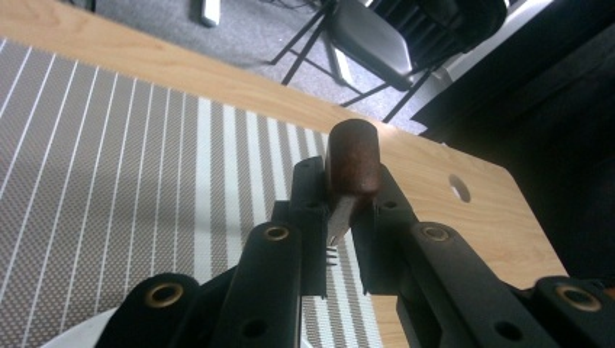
The surface at (116, 287) has a depth from the camera of 174 millimetres.
From the surface at (52, 68) to the wooden-handled fork at (351, 164) it is 245 millimetres.
As for the surface at (64, 83) and the wooden-handled fork at (351, 164), the farther away is the surface at (64, 83).
